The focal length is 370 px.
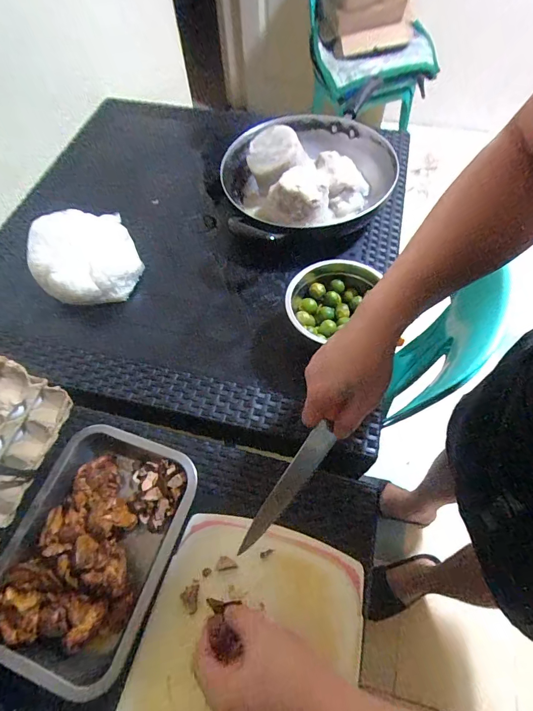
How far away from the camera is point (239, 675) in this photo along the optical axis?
1.042 feet

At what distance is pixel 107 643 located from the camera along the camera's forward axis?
0.413m

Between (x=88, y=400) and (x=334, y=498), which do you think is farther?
(x=88, y=400)

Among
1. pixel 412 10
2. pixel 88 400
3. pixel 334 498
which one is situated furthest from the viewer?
pixel 412 10

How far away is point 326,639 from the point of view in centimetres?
39.8

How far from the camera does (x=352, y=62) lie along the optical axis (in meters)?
1.451

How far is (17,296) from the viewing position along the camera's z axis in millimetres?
651

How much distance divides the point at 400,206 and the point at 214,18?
2.085 meters

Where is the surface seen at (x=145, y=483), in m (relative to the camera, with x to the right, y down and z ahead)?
(-0.152, 0.161, 0.460)

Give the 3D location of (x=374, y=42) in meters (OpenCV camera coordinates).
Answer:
(0.428, -1.238, 1.450)

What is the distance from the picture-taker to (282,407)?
1.782 feet

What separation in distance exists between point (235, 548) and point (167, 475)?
122mm

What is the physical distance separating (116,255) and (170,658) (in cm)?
57.1

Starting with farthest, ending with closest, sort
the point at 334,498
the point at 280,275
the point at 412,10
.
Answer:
the point at 412,10, the point at 280,275, the point at 334,498

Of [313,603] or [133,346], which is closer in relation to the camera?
[313,603]

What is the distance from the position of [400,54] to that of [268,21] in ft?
3.060

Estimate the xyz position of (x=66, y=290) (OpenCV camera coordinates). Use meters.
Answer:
(-0.325, -0.106, 0.593)

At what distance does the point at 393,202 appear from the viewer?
73.9 centimetres

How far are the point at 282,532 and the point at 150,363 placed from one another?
0.321m

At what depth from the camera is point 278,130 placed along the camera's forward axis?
73.0 centimetres

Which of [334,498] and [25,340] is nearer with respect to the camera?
[334,498]

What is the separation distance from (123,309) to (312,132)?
55.8 centimetres

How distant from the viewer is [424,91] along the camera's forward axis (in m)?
1.778
